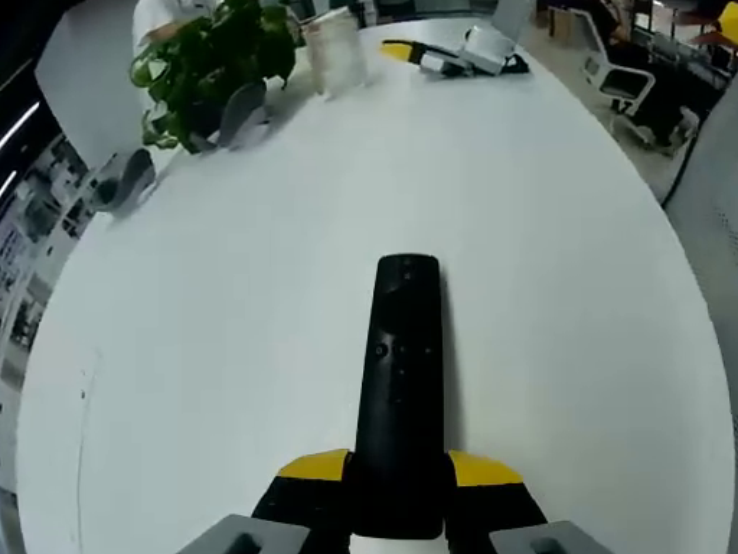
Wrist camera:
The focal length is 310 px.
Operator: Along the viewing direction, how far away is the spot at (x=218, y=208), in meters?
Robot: In this image, the depth of the spot at (x=218, y=208) is roughly 0.308 meters.
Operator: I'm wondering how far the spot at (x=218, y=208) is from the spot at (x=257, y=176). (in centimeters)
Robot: Measured in 3D, the distance from the spot at (x=257, y=176) to the spot at (x=218, y=208) is 5.7 centimeters.
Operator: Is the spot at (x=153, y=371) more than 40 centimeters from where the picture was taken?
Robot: no
